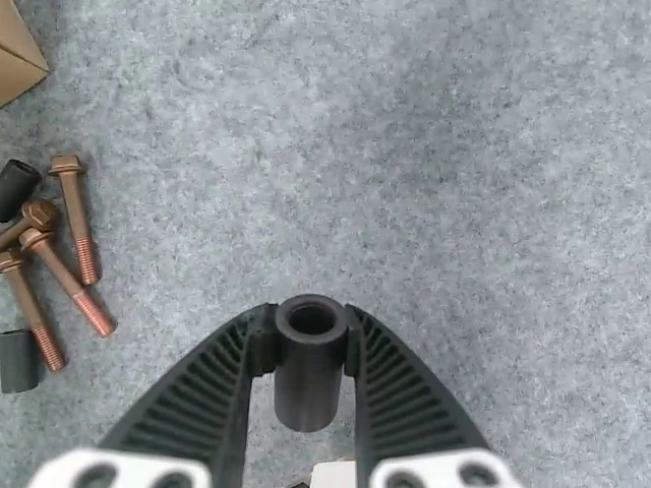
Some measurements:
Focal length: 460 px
Q: How far away does the surface at <454, 386> sit from the point where this was shot in cm?
A: About 26.1 cm from the camera.
Q: Tell me the distance between the camera and the surface at <35, 33>. Answer in cm.
A: Estimated at 27.8 cm.
Q: What distance separates the surface at <446, 436> from the camera in cm?
A: The depth is 8.4 cm.
